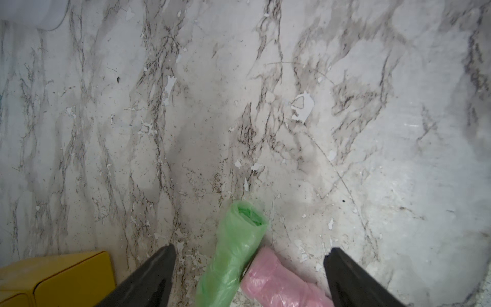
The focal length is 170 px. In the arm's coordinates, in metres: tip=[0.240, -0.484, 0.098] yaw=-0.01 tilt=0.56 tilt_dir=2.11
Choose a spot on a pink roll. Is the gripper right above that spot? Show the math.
Pink roll: pixel (279, 287)
Spot straight below the gripper: (273, 209)
Error right in the image ≈ 0.009 m
Error up in the image ≈ -0.057 m
Image right, in the arm's axes = (cos(yaw), sin(yaw)) = (cos(-0.01), sin(-0.01)) = (1.000, -0.010)
Image up, in the arm's axes = (-sin(yaw), cos(yaw)) = (0.010, 1.000)
Move = error right × image right + error up × image up = 0.009 × (1.000, -0.010) + (-0.057) × (0.010, 1.000) = (0.008, -0.057) m
Target = tip + move = (0.240, -0.484) + (0.008, -0.057) = (0.248, -0.541) m
Length of the move = √(0.008² + (-0.057)²) = 0.058 m
Lined up (within 0.02 m)? 0.058 ≥ 0.02, so no
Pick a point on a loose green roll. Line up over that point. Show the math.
Loose green roll: pixel (236, 247)
Spot straight below the gripper: (273, 209)
Error right in the image ≈ -0.026 m
Error up in the image ≈ -0.023 m
Image right, in the arm's axes = (cos(yaw), sin(yaw)) = (cos(-0.01), sin(-0.01)) = (1.000, -0.010)
Image up, in the arm's axes = (-sin(yaw), cos(yaw)) = (0.010, 1.000)
Move = error right × image right + error up × image up = -0.026 × (1.000, -0.010) + (-0.023) × (0.010, 1.000) = (-0.026, -0.023) m
Target = tip + move = (0.240, -0.484) + (-0.026, -0.023) = (0.214, -0.507) m
Length of the move = √((-0.026)² + (-0.023)²) = 0.035 m
Lined up already (within 0.02 m)? 0.035 ≥ 0.02, so no
